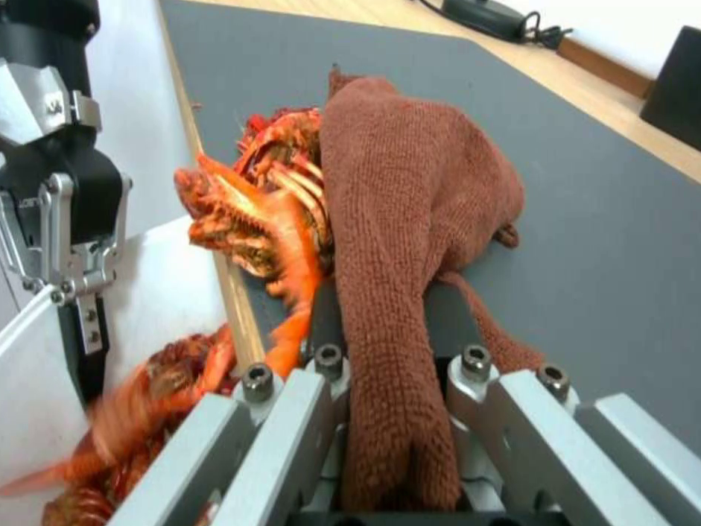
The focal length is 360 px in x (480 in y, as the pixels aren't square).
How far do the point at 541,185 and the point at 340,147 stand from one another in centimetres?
18.4

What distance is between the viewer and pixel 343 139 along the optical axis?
0.140m

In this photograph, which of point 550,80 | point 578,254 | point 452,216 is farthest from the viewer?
point 550,80

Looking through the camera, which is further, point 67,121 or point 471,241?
point 67,121

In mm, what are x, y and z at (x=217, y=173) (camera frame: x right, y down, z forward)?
(-58, -29, 155)

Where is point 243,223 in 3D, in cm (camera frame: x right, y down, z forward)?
(-4.5, -1.2, 14.9)

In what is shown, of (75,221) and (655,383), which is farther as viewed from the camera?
(75,221)

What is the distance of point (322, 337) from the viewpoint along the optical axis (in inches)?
4.15

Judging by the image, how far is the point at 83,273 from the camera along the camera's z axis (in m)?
0.235

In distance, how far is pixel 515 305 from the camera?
0.561 feet

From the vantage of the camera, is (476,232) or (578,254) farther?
(578,254)

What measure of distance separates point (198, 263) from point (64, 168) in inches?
4.34

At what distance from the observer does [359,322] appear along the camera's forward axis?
0.096m

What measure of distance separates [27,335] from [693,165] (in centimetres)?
58.5

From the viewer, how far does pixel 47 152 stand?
21.3 centimetres

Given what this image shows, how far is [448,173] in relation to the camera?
14.6cm

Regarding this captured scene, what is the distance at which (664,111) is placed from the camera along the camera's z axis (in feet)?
1.399

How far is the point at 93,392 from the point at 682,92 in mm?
617

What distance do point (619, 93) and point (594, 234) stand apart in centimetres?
41.8

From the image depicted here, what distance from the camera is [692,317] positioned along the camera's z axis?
19.1 centimetres

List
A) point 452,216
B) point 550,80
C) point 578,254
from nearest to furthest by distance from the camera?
point 452,216
point 578,254
point 550,80

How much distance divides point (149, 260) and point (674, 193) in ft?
1.406

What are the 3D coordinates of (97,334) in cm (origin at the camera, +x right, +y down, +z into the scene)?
(-17.9, 3.8, 25.2)
